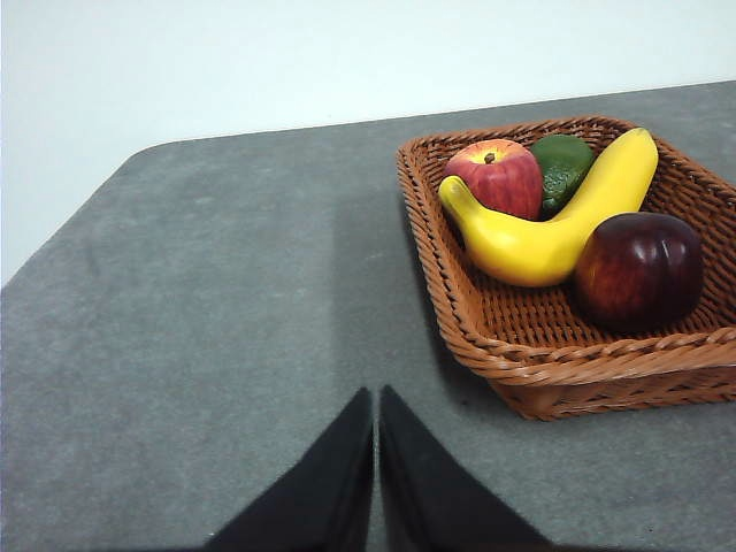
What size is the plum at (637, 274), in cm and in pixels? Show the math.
True size ≈ 6.2 cm
Endpoints: (637, 213), (637, 331)
Size in the image = 331 - 213 = 118 px
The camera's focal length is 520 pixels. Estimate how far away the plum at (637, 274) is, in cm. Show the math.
Distance = focal length · true size / size in the image = 520 · 6.2 / 118 = 27.3 cm
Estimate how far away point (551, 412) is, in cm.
24.5
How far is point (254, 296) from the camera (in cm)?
37.3
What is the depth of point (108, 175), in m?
0.718
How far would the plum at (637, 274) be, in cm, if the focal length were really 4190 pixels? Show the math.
Distance = focal length · true size / size in the image = 4190 · 6.2 / 118 = 220.2 cm
